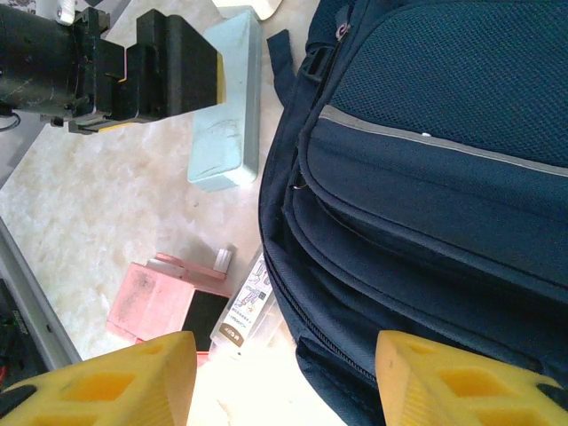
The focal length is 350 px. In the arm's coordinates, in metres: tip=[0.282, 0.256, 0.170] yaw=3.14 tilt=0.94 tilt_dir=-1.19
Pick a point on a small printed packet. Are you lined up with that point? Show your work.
Small printed packet: pixel (248, 302)
Going straight down, the gripper lands at: (361, 354)
Offset right in the image: about -0.101 m
Offset up in the image: about 0.040 m
Image right, in the arm's axes = (cos(yaw), sin(yaw)) = (cos(3.14), sin(3.14)) = (-1.000, 0.002)
Image up, in the arm's axes = (-sin(yaw), cos(yaw)) = (-0.002, -1.000)
Move = offset right * image right + offset up * image up = -0.101 * (-1.000, 0.002) + 0.040 * (-0.002, -1.000) = (0.101, -0.040) m
Goal = tip + move = (0.282, 0.256) + (0.101, -0.040) = (0.383, 0.216) m
Distance to move = sqrt(0.101^2 + (-0.040)^2) = 0.109 m
Lined up (within 0.02 m)? 0.109 >= 0.02, so no
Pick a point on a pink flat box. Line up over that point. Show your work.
Pink flat box: pixel (155, 302)
Going straight down, the gripper lands at: (361, 354)
Offset right in the image: about -0.159 m
Offset up in the image: about 0.040 m
Image right, in the arm's axes = (cos(yaw), sin(yaw)) = (cos(3.14), sin(3.14)) = (-1.000, 0.002)
Image up, in the arm's axes = (-sin(yaw), cos(yaw)) = (-0.002, -1.000)
Move = offset right * image right + offset up * image up = -0.159 * (-1.000, 0.002) + 0.040 * (-0.002, -1.000) = (0.159, -0.040) m
Goal = tip + move = (0.282, 0.256) + (0.159, -0.040) = (0.441, 0.216) m
Distance to move = sqrt(0.159^2 + (-0.040)^2) = 0.164 m
Lined up before moving (within 0.02 m)? 0.164 >= 0.02, so no
